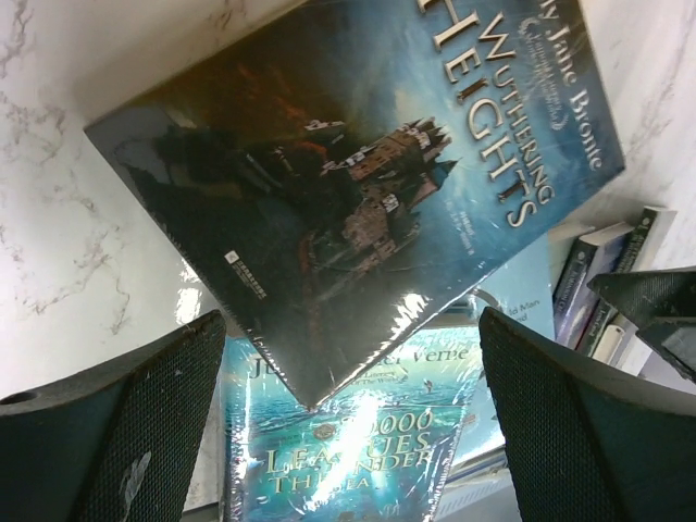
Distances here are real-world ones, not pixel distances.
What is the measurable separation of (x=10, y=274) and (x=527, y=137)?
23.3cm

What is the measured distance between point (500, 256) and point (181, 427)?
0.170 meters

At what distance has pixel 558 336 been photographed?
1.192 ft

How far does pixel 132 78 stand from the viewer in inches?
6.28

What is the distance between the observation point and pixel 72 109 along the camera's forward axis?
0.503 ft

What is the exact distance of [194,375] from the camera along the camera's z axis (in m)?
0.121

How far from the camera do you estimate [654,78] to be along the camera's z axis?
0.361 meters

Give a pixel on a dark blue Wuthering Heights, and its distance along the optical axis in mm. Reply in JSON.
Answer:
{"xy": [359, 185], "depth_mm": 179}

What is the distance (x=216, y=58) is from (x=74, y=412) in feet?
0.423

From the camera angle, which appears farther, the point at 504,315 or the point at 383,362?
the point at 383,362

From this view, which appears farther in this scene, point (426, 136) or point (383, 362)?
point (383, 362)

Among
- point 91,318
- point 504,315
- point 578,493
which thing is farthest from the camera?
point 91,318

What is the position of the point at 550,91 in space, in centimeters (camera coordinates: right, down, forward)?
(9.6, -8.3, 20.5)

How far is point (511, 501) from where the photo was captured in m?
0.627

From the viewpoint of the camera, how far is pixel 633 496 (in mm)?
68

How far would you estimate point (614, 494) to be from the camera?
0.237 ft

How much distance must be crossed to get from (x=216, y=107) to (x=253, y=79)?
0.017m

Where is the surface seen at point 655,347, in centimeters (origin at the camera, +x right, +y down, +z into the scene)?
(15.3, 4.3, 21.4)
